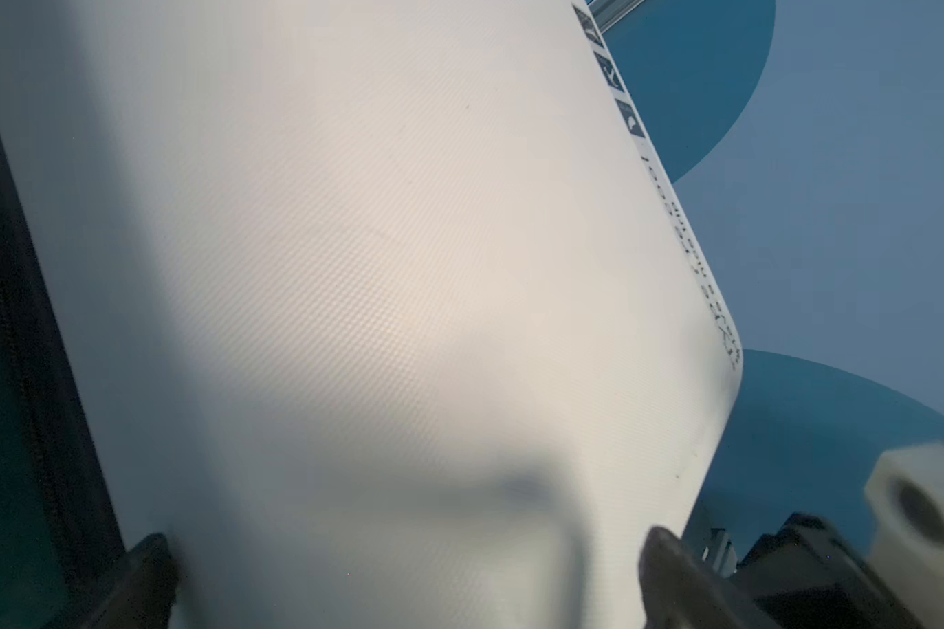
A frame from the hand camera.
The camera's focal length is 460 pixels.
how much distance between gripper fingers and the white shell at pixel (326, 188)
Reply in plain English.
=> The distance from the fingertips to the white shell at pixel (326, 188) is 3 inches.
